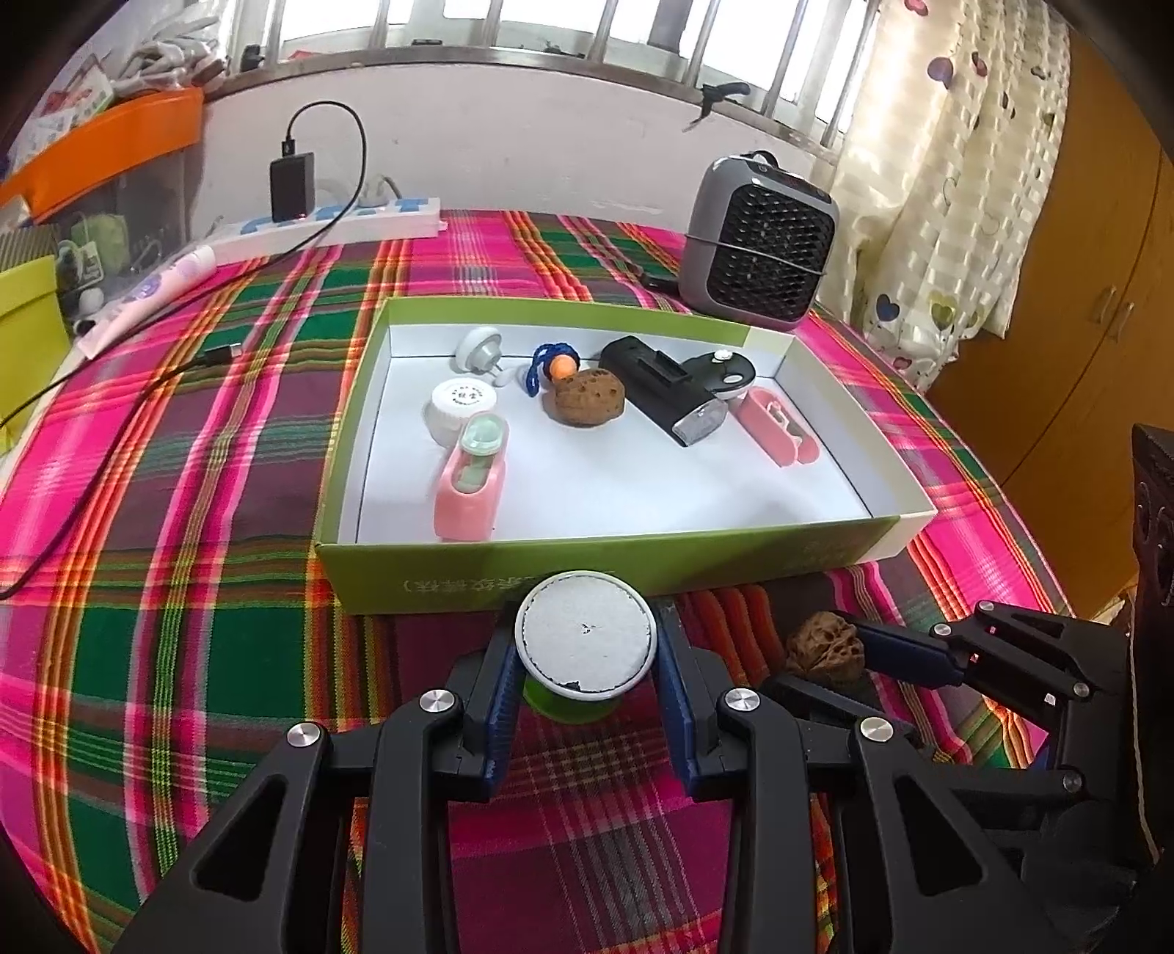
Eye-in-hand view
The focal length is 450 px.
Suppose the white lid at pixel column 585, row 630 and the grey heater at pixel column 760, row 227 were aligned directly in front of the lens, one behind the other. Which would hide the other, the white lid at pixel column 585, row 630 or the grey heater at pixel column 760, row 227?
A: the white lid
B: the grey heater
A

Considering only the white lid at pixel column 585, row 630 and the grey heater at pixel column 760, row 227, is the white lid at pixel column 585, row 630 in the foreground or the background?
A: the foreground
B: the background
A

